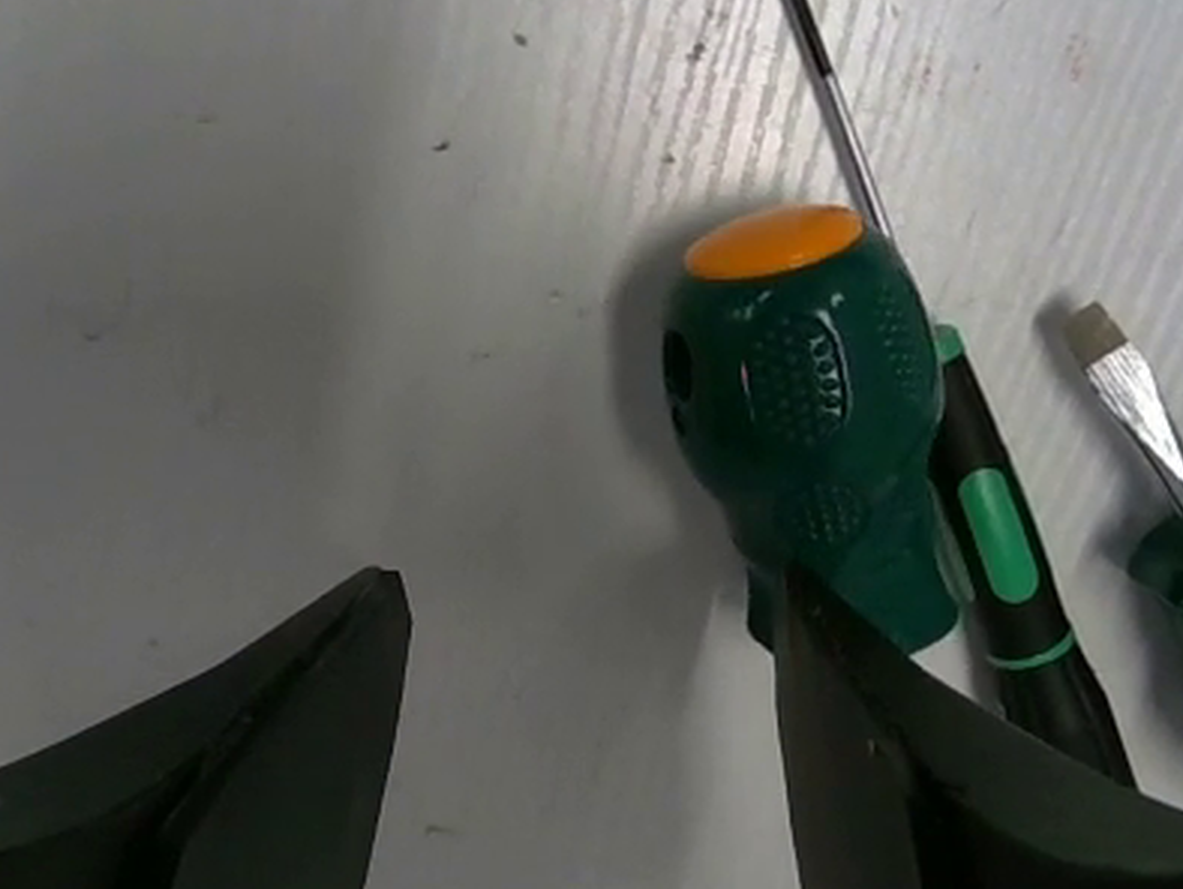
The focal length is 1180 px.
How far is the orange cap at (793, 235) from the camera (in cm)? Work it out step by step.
Actual size ≈ 2.2 cm
Edges: (685, 263), (860, 219)
Size in pixels = √((860 - 685)² + (263 - 219)²) = 180 px
Distance = focal length · actual size / size in pixels = 1180 · 2.2 / 180 = 14.4 cm
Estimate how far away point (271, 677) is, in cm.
10.6
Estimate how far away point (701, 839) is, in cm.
18.7
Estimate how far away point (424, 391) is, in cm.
16.2
